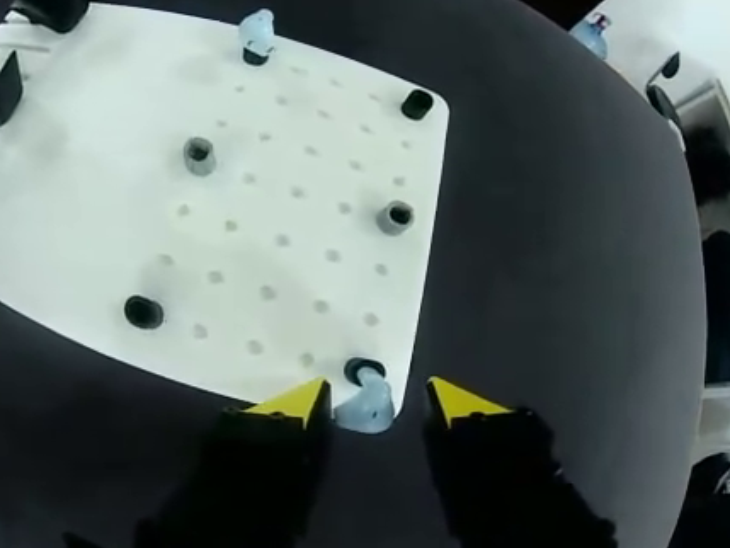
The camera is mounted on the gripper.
Figure out whether the board seen at (x=293, y=249) or the point at (x=295, y=11) is nearer the camera.
=> The board seen at (x=293, y=249).
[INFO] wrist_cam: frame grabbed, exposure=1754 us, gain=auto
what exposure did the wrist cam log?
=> The logged exposure was 1754 us.
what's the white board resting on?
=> The white board is on a dark table.
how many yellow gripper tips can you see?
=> Two
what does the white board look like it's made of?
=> Probably plastic
depth from camera for the spot seen at (x=363, y=405)
A rough figure will do.
=> 10 cm.
